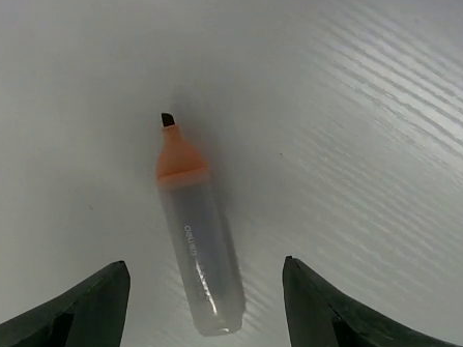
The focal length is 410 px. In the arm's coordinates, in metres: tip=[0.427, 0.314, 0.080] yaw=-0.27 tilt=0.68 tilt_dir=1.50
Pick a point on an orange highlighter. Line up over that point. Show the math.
Orange highlighter: at (195, 221)
Going straight down, the gripper lands at: (222, 237)
Offset right in the picture: about -0.012 m
Offset up in the picture: about 0.007 m
Picture right, in the arm's axes = (cos(yaw), sin(yaw)) = (cos(-0.27), sin(-0.27)) = (0.964, -0.267)
Picture up, in the arm's axes = (-sin(yaw), cos(yaw)) = (0.267, 0.964)
Move = offset right * picture right + offset up * picture up = -0.012 * (0.964, -0.267) + 0.007 * (0.267, 0.964) = (-0.010, 0.010) m
Target = tip + move = (0.427, 0.314) + (-0.010, 0.010) = (0.417, 0.324) m
Distance to move = sqrt((-0.010)^2 + 0.010^2) = 0.014 m
Lined up before moving (within 0.02 m)? 0.014 < 0.02, so yes
